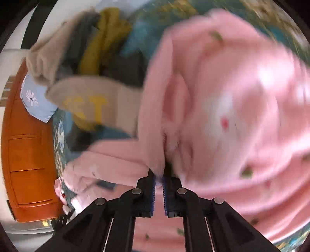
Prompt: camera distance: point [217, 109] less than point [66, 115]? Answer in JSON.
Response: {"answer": true}

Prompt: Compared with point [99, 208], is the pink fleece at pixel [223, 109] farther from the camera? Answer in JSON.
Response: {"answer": true}

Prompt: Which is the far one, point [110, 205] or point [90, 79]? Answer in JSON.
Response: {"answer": "point [90, 79]"}

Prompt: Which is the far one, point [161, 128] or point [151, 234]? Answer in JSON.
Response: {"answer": "point [151, 234]"}

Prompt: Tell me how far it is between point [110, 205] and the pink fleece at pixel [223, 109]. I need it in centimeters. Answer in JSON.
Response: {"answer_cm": 12.7}

